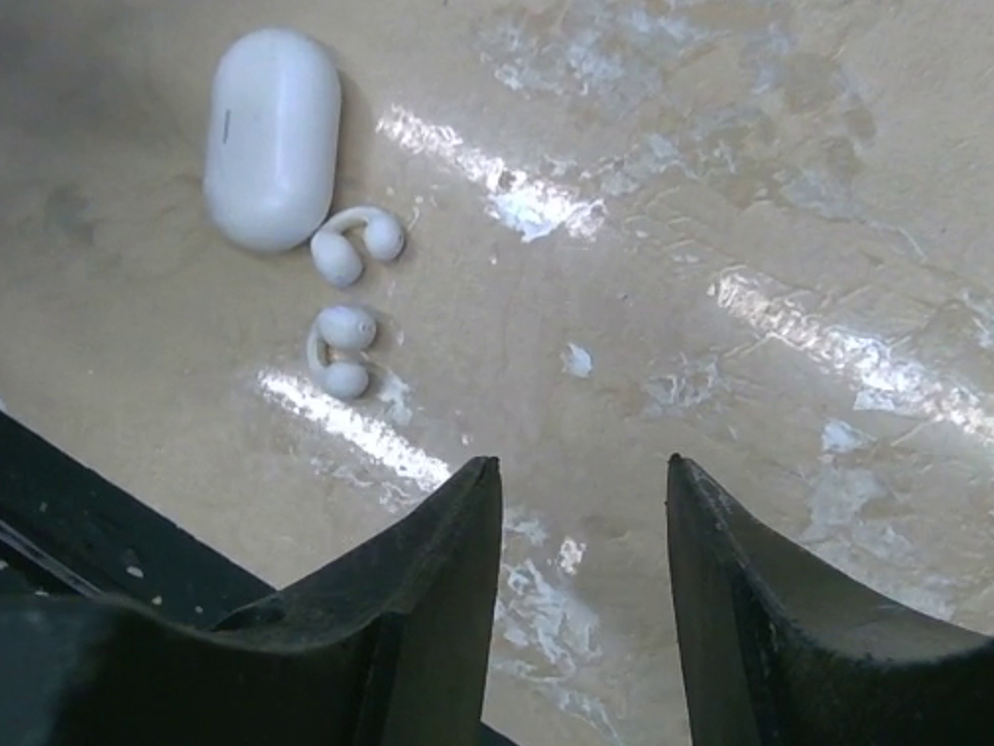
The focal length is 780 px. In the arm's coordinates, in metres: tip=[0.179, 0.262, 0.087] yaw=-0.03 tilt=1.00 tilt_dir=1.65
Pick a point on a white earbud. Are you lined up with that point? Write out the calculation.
White earbud: at (333, 252)
Spot straight below the gripper: (629, 474)
Offset right in the picture ≈ -0.085 m
Offset up in the picture ≈ 0.064 m
Picture right, in the arm's axes = (cos(yaw), sin(yaw)) = (cos(-0.03), sin(-0.03)) = (1.000, -0.030)
Picture up, in the arm's axes = (-sin(yaw), cos(yaw)) = (0.030, 1.000)
Move = offset right × picture right + offset up × picture up = -0.085 × (1.000, -0.030) + 0.064 × (0.030, 1.000) = (-0.083, 0.067) m
New position = tip + move = (0.179, 0.262) + (-0.083, 0.067) = (0.096, 0.329) m
Length of the move = √((-0.083)² + 0.067²) = 0.107 m
Lined up (within 0.02 m)? 0.107 ≥ 0.02, so no
